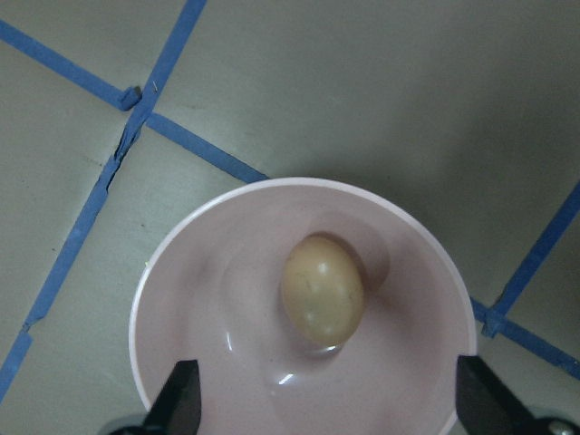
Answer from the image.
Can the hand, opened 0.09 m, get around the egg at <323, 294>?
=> yes
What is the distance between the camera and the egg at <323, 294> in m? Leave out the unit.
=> 0.207
